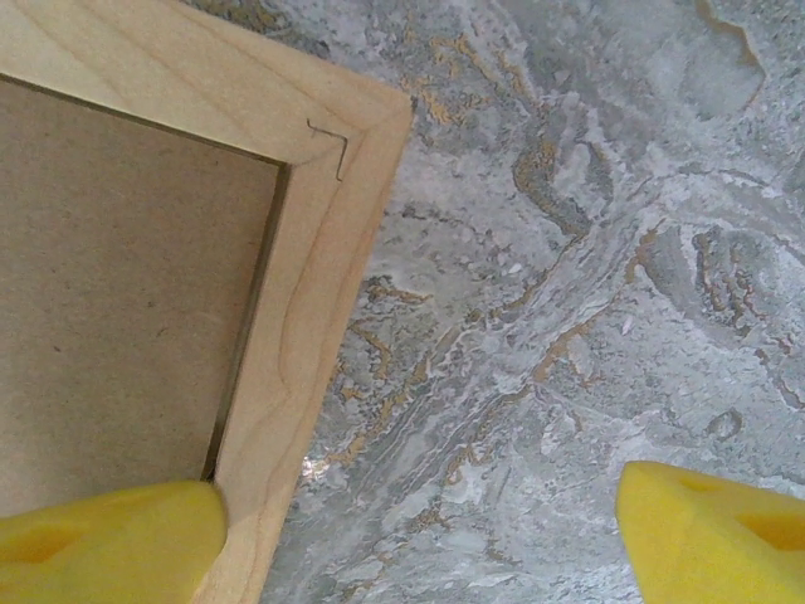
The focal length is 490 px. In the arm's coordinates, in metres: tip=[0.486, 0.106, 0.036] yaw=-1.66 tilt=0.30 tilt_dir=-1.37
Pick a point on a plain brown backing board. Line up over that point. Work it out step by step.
Plain brown backing board: pixel (132, 223)
Spot straight below the gripper: (381, 424)
Gap right in the image ~ -0.040 m
Gap up in the image ~ 0.053 m
Image right, in the arm's axes = (cos(yaw), sin(yaw)) = (cos(-1.66), sin(-1.66)) = (-0.089, -0.996)
Image up, in the arm's axes = (-sin(yaw), cos(yaw)) = (0.996, -0.089)
Move = gap right * image right + gap up * image up = -0.040 * (-0.089, -0.996) + 0.053 * (0.996, -0.089) = (0.056, 0.035) m
New position = tip + move = (0.486, 0.106) + (0.056, 0.035) = (0.542, 0.141) m
Length of the move = sqrt(0.056**2 + 0.035**2) = 0.066 m
Lined up already (within 0.02 m)? 0.066 >= 0.02, so no
